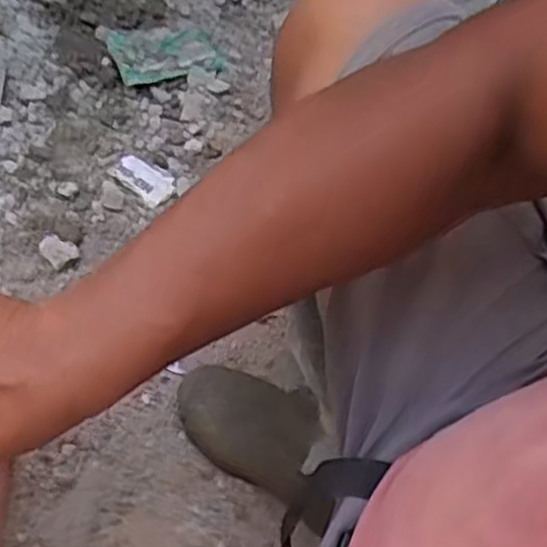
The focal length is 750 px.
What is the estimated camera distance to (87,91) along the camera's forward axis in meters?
1.06

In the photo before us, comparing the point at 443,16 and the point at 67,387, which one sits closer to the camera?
the point at 67,387

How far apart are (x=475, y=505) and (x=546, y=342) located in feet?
0.66

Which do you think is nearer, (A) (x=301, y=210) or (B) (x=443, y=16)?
(A) (x=301, y=210)

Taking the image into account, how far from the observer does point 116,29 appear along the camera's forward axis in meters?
1.14

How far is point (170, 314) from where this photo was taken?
13.54 inches

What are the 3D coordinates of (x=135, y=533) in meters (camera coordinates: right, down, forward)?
(-0.134, 0.252, 0.706)

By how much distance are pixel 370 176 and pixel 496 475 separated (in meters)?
0.14

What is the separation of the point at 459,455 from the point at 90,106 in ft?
2.77

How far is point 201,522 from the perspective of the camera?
28.62 inches

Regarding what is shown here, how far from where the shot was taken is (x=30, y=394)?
1.122 ft

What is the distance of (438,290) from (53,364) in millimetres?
258

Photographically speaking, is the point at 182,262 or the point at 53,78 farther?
the point at 53,78

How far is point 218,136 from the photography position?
1.05 meters

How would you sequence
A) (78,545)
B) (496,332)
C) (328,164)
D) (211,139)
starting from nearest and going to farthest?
(328,164) < (496,332) < (78,545) < (211,139)

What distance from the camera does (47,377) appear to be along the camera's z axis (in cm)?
33.8

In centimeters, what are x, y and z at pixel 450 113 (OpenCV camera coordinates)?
(7.2, -6.4, 32.4)

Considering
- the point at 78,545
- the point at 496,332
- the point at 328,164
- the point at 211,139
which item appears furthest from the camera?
the point at 211,139

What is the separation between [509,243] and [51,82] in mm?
785

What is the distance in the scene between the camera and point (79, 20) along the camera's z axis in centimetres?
113.5

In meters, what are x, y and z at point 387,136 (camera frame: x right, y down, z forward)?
(0.047, -0.057, 0.328)

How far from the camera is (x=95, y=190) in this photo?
96.3 centimetres

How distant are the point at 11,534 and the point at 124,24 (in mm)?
779
